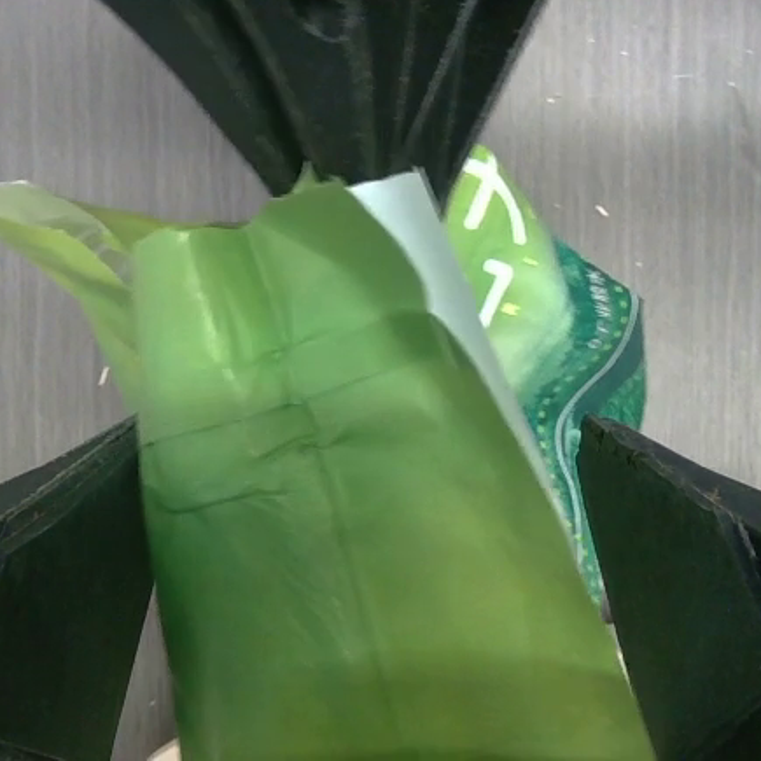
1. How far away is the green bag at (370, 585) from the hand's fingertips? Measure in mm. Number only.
52
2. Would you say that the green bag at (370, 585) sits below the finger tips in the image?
yes
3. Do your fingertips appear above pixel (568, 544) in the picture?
yes
